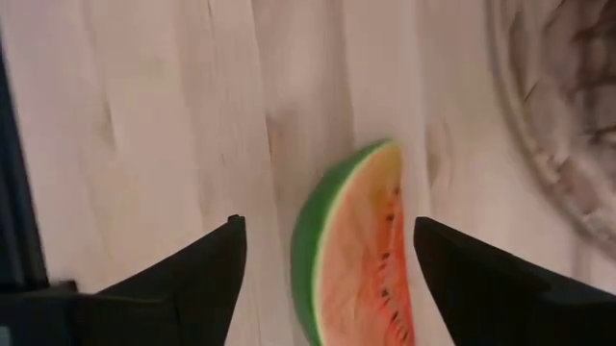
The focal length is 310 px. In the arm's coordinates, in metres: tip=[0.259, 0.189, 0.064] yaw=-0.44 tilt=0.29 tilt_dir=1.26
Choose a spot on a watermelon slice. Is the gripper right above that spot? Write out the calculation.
Watermelon slice: at (361, 255)
Going straight down, the gripper lands at: (331, 208)
Gap right in the picture ~ 0.016 m
Gap up in the picture ~ -0.024 m
Picture right, in the arm's axes = (cos(yaw), sin(yaw)) = (cos(-0.44), sin(-0.44)) = (0.905, -0.426)
Picture up, in the arm's axes = (-sin(yaw), cos(yaw)) = (0.426, 0.905)
Move = gap right * picture right + gap up * picture up = 0.016 * (0.905, -0.426) + (-0.024) * (0.426, 0.905) = (0.004, -0.029) m
Goal = tip + move = (0.259, 0.189) + (0.004, -0.029) = (0.263, 0.160) m
Length of the move = sqrt(0.004**2 + (-0.029)**2) = 0.029 m
Lined up (within 0.02 m)? 0.029 >= 0.02, so no
